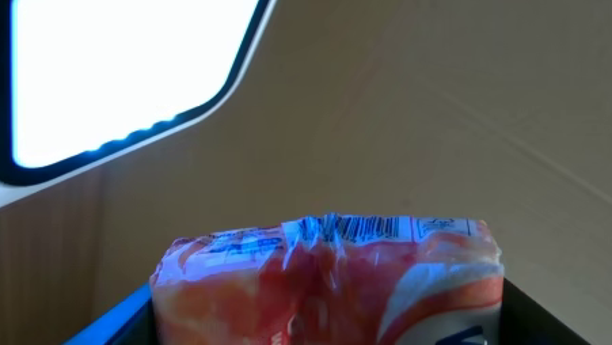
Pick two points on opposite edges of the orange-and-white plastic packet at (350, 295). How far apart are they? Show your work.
Physical size ~ 6.0 cm
Edges: (152, 295), (501, 295)
Size in the image = 501 - 152 = 349 px
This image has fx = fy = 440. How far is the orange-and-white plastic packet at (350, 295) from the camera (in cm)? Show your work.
Distance = focal length * physical size / size in the image = 440 * 6.0 / 349 = 7.6 cm
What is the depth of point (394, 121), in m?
0.244
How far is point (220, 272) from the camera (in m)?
0.076
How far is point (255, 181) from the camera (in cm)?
31.0
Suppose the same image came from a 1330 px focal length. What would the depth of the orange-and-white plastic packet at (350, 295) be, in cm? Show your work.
Distance = focal length * physical size / size in the image = 1330 * 6.0 / 349 = 22.9 cm
